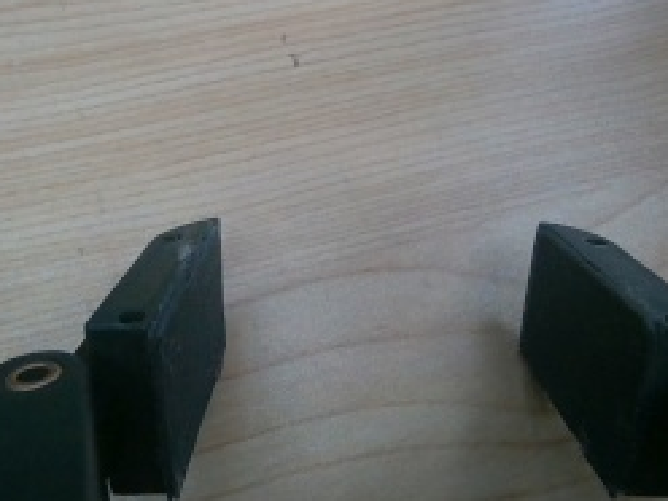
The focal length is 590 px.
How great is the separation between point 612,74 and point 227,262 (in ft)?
0.335

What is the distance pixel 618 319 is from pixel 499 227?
0.050m

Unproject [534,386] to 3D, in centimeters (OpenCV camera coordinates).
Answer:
(3.5, 2.4, 10.4)

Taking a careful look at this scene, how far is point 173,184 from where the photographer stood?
0.407 feet

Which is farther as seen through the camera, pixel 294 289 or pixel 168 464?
pixel 294 289

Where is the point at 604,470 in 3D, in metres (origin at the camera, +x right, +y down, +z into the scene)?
(0.034, 0.028, 0.075)

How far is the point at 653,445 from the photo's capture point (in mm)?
69

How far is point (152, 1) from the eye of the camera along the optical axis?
0.501ft

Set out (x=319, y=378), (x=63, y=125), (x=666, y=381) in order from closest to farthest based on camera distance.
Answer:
(x=666, y=381) → (x=319, y=378) → (x=63, y=125)

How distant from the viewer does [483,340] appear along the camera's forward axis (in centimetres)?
10.8

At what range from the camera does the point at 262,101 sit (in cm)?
13.6

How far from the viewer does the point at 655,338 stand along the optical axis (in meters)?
0.066

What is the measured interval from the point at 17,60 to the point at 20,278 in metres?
0.062

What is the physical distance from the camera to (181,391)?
72mm

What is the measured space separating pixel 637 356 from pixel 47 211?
0.110 metres

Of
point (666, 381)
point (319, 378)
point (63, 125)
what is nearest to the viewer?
point (666, 381)

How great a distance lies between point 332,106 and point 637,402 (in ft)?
0.299

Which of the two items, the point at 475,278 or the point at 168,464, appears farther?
the point at 475,278

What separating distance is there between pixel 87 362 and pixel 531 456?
7.2 cm

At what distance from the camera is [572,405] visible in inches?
3.19

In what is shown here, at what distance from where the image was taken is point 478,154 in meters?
0.129

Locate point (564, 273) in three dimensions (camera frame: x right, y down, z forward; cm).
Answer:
(3.3, 0.3, 8.4)

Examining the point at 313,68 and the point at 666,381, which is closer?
the point at 666,381
